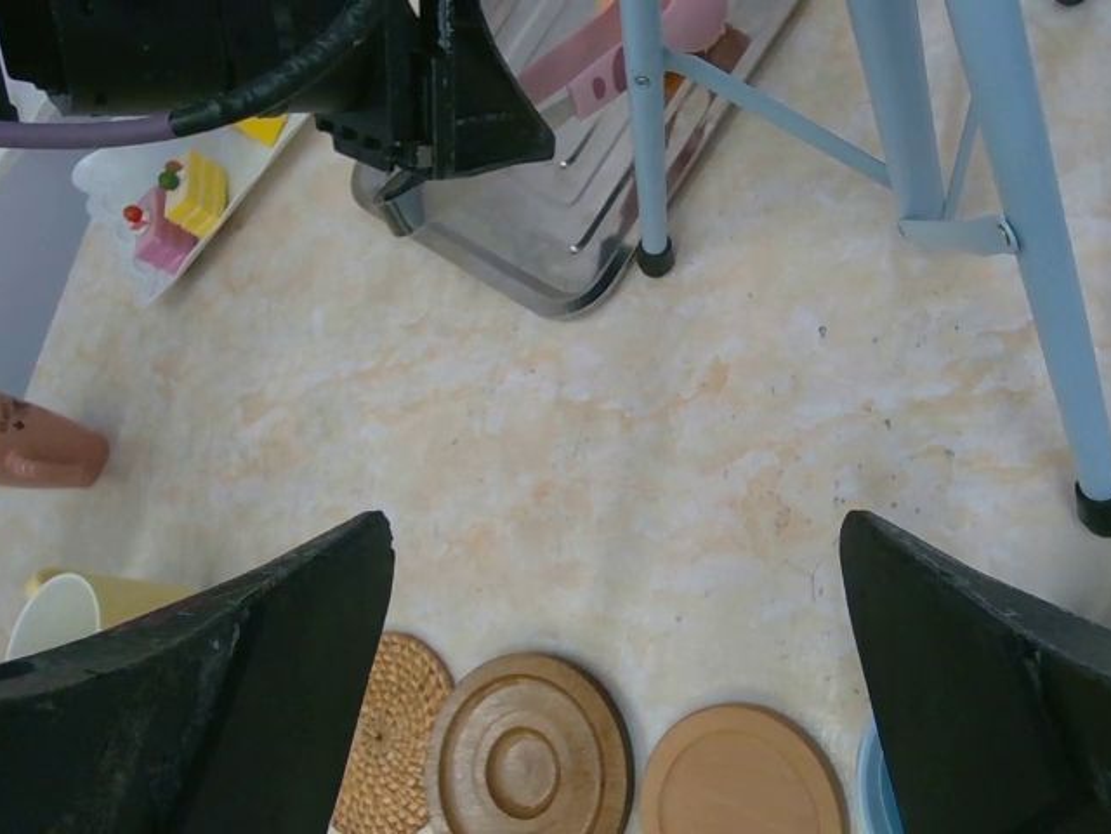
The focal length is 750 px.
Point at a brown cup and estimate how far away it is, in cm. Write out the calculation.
Position in the image: (9, 443)
Edge pixels: (18, 485), (25, 402)
Size in pixels = √((25 - 18)² + (485 - 402)²) = 83 px
True size ≈ 6.1 cm
Distance = focal length · true size / size in pixels = 750 · 6.1 / 83 = 55.1 cm
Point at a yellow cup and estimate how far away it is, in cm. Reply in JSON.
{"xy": [80, 603], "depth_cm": 40.4}
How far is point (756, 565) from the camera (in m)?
0.348
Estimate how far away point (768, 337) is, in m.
0.377
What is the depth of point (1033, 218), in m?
0.186
